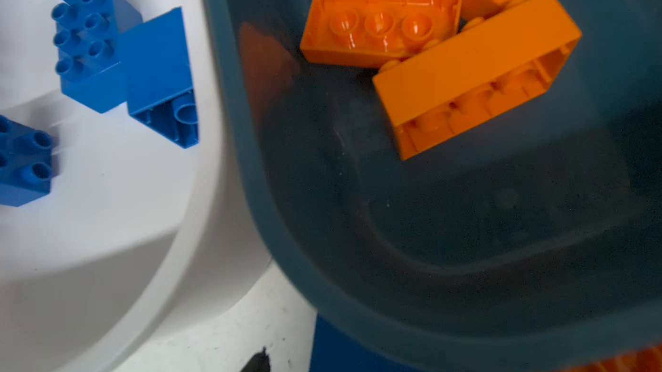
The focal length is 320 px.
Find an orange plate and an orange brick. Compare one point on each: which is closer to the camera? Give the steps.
Orange plate: at (491, 68), depth ≈ 10.1 cm
Orange brick: at (371, 25), depth ≈ 13.6 cm
Comparison: 10.1 < 13.6
Answer: orange plate
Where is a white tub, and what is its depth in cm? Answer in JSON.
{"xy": [48, 283], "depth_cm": 14.4}
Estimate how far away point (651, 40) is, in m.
0.12
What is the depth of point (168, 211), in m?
0.14
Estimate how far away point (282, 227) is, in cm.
6.5
